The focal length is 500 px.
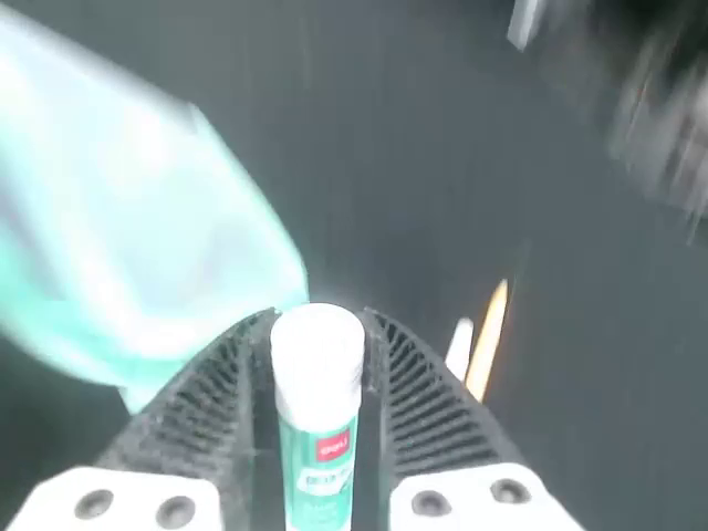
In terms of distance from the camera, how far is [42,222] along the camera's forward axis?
293 millimetres

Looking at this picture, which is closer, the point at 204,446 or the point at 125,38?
the point at 204,446

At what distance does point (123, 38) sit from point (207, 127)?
0.083m

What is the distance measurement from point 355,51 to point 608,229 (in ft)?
0.808

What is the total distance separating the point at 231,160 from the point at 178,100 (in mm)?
55

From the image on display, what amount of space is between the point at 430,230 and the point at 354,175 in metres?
0.068

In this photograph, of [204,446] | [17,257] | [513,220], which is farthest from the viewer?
[513,220]

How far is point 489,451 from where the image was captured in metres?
0.087

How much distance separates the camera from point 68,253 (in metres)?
0.293

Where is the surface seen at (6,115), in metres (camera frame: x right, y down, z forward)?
(-0.219, -0.092, 0.303)

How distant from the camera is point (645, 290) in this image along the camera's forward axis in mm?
397

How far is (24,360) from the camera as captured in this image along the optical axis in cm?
27.4

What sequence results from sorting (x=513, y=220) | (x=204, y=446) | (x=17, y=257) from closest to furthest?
(x=204, y=446) < (x=17, y=257) < (x=513, y=220)

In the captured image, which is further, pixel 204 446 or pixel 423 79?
pixel 423 79

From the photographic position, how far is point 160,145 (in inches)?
12.84

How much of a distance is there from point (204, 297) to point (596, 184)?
0.322 metres

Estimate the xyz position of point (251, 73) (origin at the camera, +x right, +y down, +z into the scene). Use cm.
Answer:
(-8.2, -13.7, 35.7)

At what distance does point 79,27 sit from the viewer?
1.092ft

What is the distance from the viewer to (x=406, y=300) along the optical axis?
0.343 meters

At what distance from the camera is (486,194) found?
384 mm

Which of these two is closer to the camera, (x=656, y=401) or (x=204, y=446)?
(x=204, y=446)

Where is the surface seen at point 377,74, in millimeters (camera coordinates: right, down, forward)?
(9, -148, 386)

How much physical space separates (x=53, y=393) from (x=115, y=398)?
0.032 metres
